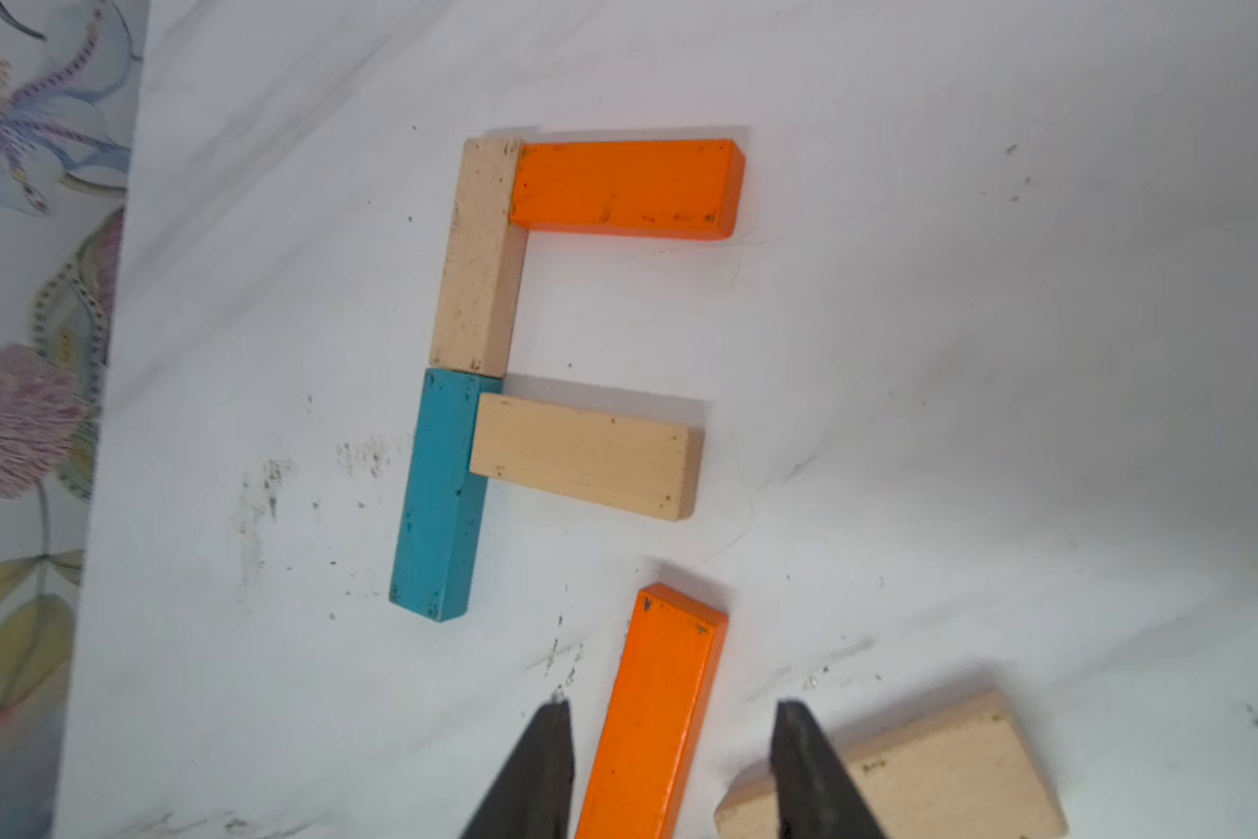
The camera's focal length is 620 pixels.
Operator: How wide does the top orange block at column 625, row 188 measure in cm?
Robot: Approx. 3.1 cm.
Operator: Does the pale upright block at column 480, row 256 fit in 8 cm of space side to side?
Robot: Yes.
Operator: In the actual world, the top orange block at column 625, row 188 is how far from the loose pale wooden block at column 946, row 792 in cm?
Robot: Approx. 19.4 cm.
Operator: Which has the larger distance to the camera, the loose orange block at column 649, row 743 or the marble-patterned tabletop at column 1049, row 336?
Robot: The loose orange block.
